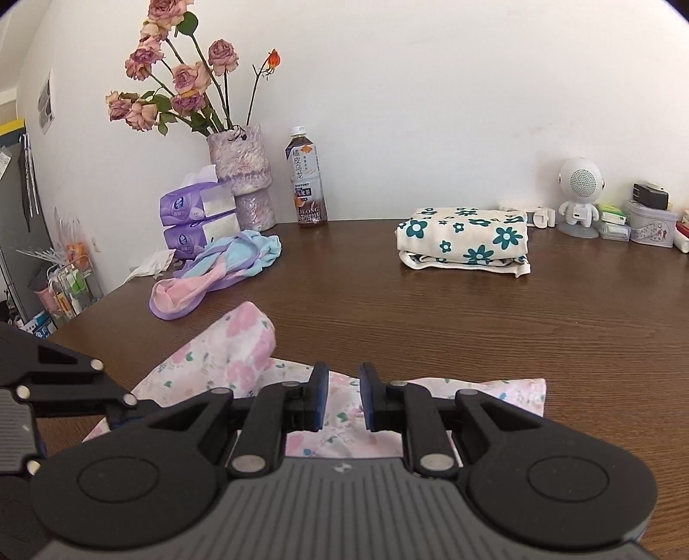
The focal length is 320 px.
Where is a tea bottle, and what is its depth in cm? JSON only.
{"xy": [306, 181], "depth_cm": 61.0}
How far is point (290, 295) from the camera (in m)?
0.389
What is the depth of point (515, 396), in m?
0.169
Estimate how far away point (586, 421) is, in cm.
15.7
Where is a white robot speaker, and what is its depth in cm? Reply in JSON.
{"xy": [579, 194], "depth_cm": 40.5}
